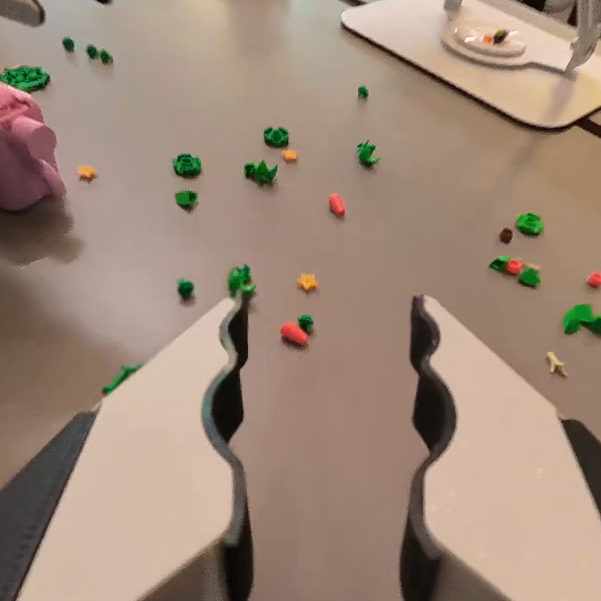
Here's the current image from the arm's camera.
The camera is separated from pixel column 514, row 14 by 55.3 cm.
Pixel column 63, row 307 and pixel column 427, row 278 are 17.3 cm apart.
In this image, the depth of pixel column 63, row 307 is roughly 24.6 cm.
